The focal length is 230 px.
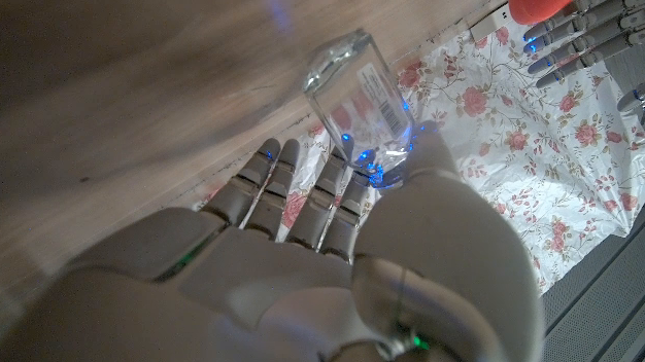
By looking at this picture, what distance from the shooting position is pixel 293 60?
11.7 centimetres

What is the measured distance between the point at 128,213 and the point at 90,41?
220mm

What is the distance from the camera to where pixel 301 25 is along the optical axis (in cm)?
9.0

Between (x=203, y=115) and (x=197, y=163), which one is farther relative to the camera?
(x=197, y=163)

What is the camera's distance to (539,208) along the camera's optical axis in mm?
722

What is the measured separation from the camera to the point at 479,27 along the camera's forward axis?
2.271ft

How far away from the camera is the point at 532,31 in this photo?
1.074ft

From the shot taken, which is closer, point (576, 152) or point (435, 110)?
point (435, 110)

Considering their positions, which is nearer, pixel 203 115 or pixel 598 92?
pixel 203 115

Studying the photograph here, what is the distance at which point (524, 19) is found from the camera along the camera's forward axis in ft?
0.730

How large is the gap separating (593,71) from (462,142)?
0.529 m

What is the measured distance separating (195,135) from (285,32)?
0.250 feet

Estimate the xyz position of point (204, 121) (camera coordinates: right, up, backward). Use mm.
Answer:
(-61, 28, -122)

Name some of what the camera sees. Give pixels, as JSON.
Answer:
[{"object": "clear glass salt shaker", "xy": [360, 91]}, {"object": "red ball", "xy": [544, 4]}]

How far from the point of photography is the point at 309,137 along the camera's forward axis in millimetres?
601

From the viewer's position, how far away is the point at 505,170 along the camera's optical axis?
67.0 centimetres

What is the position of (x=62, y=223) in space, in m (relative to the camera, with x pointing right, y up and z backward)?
(-0.150, -0.023, -0.135)

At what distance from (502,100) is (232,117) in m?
0.836
